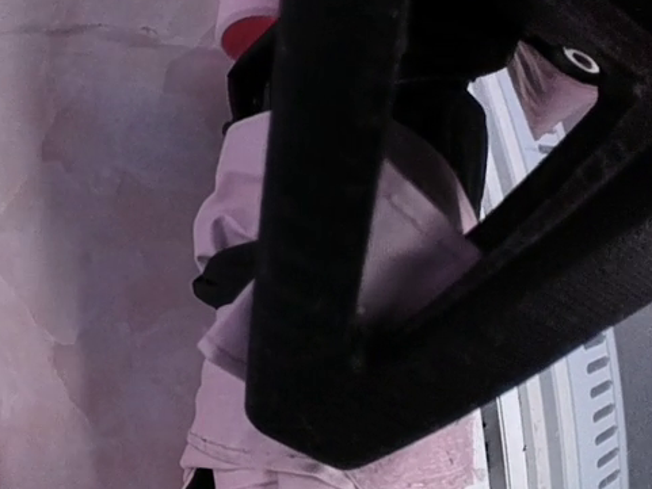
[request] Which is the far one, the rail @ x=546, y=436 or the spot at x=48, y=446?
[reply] the rail @ x=546, y=436
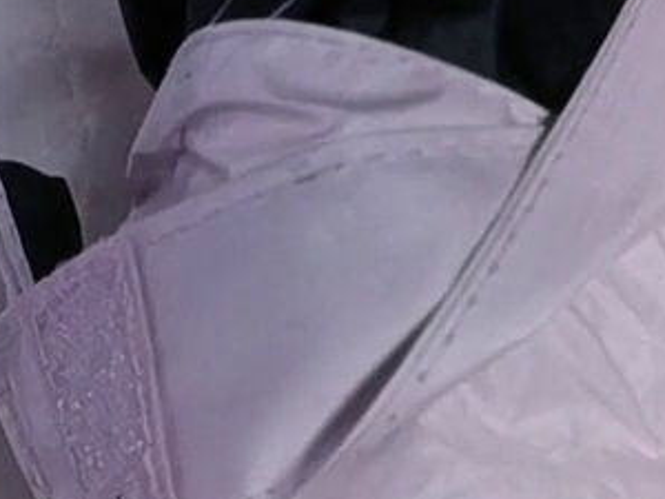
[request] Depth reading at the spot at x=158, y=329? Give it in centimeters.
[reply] 7.1 cm
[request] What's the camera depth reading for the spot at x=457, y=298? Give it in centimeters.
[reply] 6.8 cm
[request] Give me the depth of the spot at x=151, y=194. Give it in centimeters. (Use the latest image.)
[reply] 8.4 cm
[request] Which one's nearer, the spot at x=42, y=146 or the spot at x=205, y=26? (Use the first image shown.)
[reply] the spot at x=42, y=146
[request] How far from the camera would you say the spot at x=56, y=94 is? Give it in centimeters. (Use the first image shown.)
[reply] 12.0 cm
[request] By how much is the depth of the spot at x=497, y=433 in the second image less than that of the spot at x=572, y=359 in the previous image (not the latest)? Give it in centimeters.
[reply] 10.7 cm
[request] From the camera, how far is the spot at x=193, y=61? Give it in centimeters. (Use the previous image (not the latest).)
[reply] 14.1 cm
